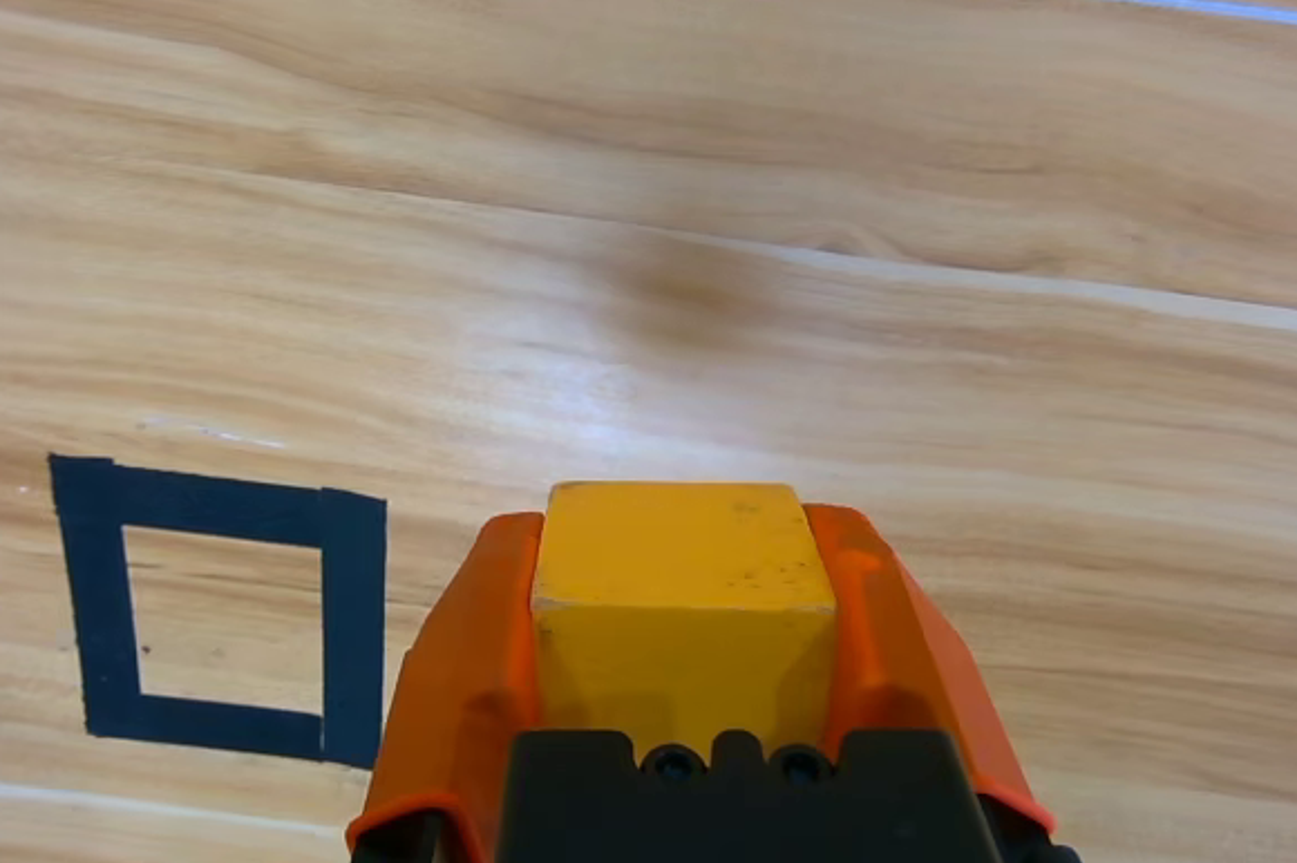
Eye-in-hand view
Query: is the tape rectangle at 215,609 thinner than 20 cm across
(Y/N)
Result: Y
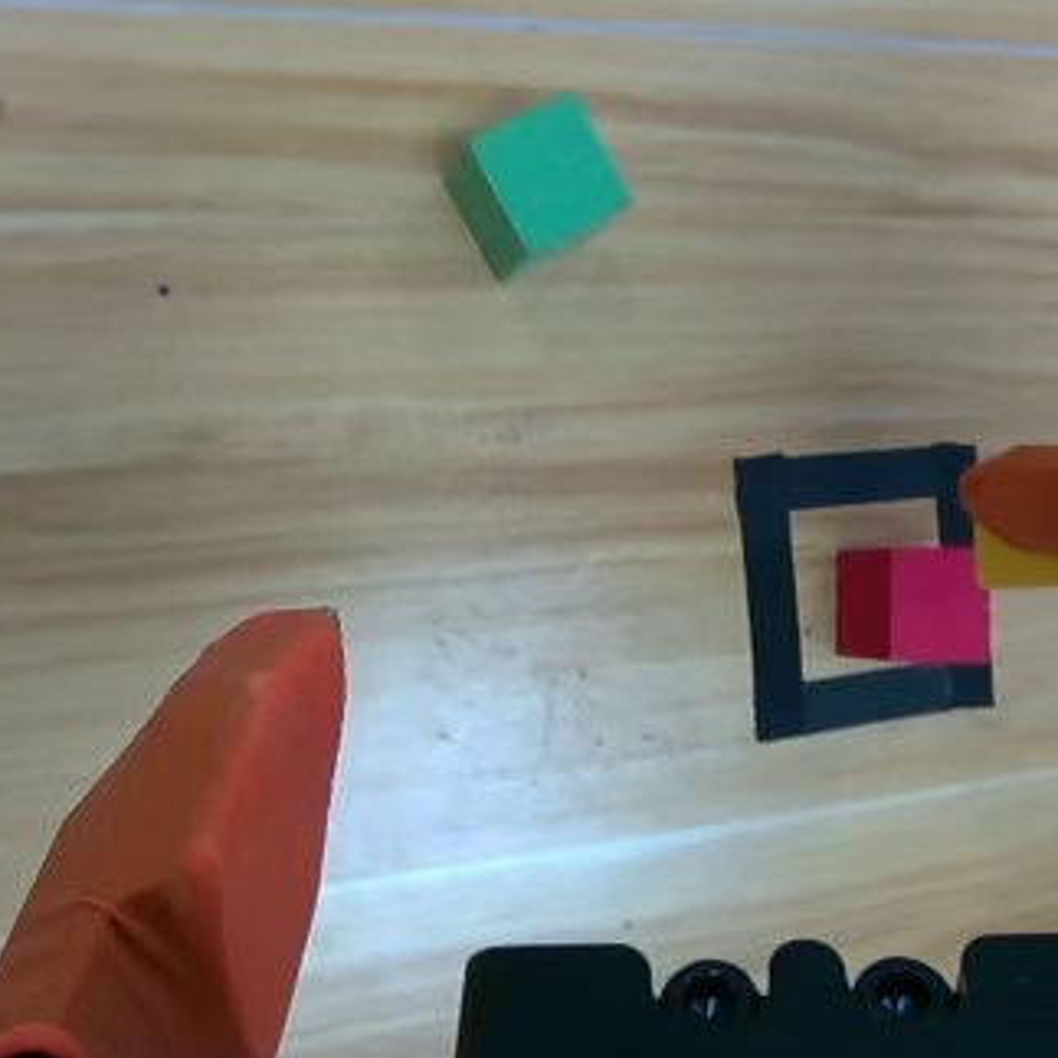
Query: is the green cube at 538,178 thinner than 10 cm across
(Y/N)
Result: Y
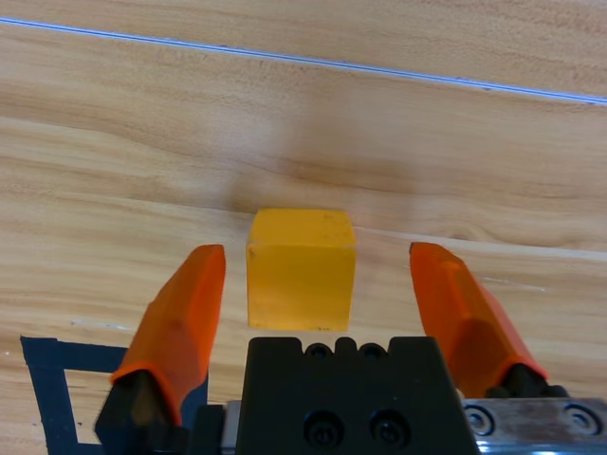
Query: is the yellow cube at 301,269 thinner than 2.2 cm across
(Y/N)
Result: N
